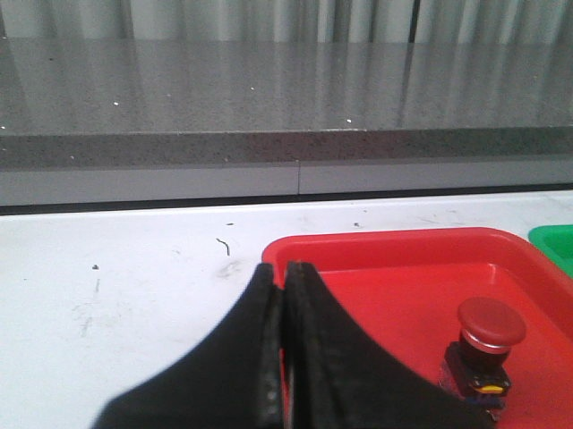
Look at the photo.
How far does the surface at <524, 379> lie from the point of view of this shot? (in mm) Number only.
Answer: 317
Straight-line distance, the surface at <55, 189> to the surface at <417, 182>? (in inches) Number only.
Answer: 17.6
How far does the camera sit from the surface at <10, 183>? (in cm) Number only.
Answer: 50.2
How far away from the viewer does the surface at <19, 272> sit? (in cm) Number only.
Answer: 41.9
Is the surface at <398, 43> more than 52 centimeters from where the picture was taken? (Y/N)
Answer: Y
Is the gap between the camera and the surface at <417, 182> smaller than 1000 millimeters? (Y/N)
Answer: Y
